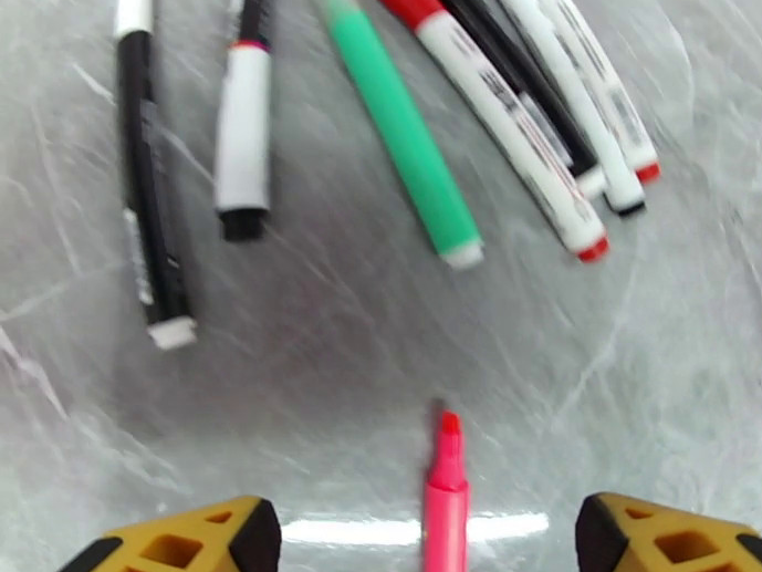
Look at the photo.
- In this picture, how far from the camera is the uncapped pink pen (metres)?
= 0.147
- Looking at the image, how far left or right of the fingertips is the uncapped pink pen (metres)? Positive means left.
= -0.002
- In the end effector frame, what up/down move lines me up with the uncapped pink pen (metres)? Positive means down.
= 0.053
